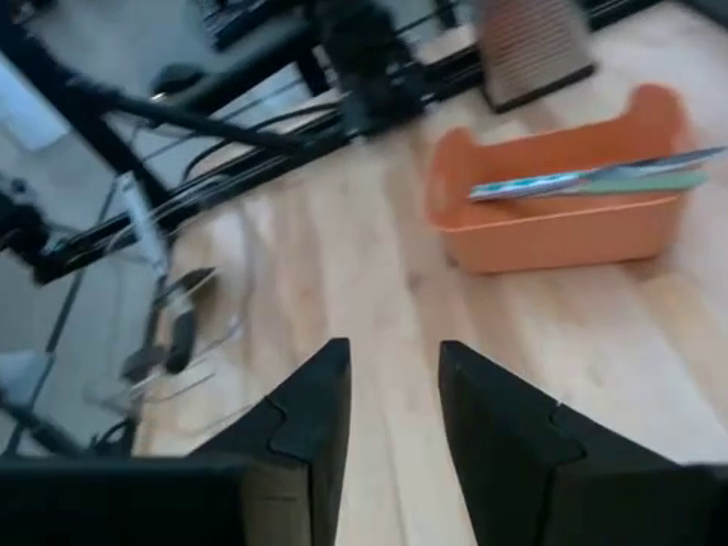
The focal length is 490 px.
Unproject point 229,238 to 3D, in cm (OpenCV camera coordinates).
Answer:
(-18.4, -4.7, 67.3)

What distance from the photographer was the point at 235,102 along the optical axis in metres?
0.944

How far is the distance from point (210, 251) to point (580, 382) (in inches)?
19.40

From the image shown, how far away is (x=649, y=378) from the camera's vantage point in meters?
0.352

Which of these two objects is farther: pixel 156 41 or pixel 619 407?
pixel 156 41

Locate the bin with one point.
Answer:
[554,205]

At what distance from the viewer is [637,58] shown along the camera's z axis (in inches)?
22.40

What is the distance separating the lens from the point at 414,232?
0.536m

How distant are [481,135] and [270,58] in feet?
1.641

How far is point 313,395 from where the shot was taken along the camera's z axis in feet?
0.252

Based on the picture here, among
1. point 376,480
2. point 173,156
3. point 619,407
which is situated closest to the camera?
point 619,407

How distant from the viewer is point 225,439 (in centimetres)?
6.4

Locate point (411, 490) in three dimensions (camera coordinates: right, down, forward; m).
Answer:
(0.035, 0.162, 0.367)

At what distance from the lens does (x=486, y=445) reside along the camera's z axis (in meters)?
0.078

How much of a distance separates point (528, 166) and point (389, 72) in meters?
0.254

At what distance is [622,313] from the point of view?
15.31 inches

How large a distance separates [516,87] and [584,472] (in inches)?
24.13

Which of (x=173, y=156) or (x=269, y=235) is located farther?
(x=173, y=156)

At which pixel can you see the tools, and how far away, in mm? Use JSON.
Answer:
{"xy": [598, 172], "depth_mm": 410}
